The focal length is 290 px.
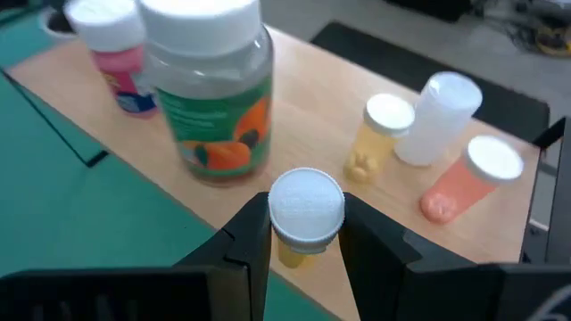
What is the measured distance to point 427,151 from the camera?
8.09 inches

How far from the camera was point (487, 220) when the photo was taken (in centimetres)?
19.4

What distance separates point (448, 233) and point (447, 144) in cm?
6.0

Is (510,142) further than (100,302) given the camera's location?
Yes

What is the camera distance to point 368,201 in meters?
0.196

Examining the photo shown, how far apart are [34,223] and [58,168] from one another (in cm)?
7.3

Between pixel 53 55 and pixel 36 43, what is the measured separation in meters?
0.341

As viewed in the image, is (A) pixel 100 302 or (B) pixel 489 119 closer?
(A) pixel 100 302

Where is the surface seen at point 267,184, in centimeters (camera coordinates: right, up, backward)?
(-1.1, -1.6, -20.2)

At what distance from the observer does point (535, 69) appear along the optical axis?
1.949 meters

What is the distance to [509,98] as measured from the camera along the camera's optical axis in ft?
5.765

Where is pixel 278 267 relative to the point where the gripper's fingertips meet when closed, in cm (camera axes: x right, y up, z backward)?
(-1.3, -4.1, -5.4)

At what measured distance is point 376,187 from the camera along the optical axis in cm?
20.3

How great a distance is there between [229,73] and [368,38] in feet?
7.126

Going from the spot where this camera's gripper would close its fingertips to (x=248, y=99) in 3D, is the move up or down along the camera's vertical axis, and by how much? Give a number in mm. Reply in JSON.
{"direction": "up", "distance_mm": 48}

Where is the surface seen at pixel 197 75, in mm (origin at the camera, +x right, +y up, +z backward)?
(-36, 36, -123)

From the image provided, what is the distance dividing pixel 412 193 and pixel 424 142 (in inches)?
1.44

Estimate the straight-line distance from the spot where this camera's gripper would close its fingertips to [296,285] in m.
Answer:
0.069

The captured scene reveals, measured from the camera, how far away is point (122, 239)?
0.314 metres

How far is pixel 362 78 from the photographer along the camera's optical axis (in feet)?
0.875

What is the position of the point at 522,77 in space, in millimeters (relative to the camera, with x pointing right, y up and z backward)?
(1571, 548, -1897)

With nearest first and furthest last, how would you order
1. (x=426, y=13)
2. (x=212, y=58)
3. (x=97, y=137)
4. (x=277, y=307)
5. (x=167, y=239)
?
(x=212, y=58)
(x=97, y=137)
(x=277, y=307)
(x=167, y=239)
(x=426, y=13)

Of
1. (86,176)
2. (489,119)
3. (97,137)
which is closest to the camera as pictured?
(97,137)

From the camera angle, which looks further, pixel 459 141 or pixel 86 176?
pixel 86 176

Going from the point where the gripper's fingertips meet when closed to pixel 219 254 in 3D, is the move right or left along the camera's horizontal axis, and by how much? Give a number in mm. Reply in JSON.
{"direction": "left", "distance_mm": 24}

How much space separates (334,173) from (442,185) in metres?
0.070

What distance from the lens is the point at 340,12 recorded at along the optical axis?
224.5 cm
